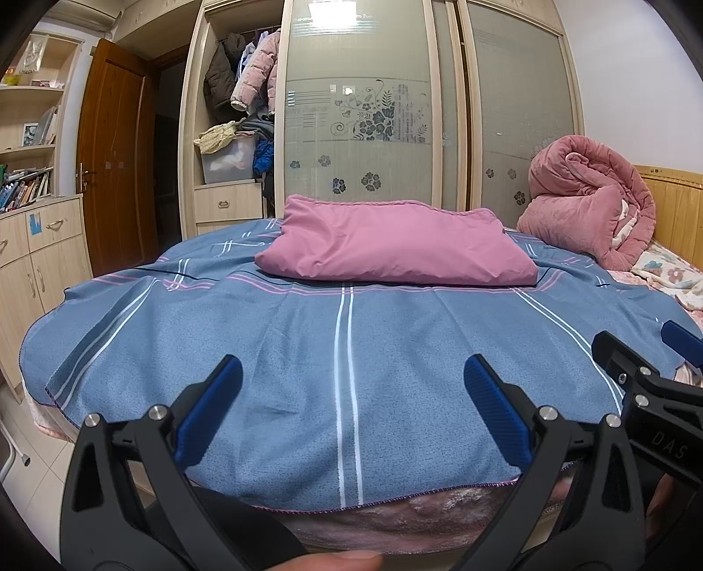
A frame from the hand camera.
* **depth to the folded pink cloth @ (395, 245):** 47 centimeters
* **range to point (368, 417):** 19 centimeters
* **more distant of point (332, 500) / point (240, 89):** point (240, 89)
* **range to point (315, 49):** 101 centimeters
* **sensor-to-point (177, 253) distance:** 65 centimeters
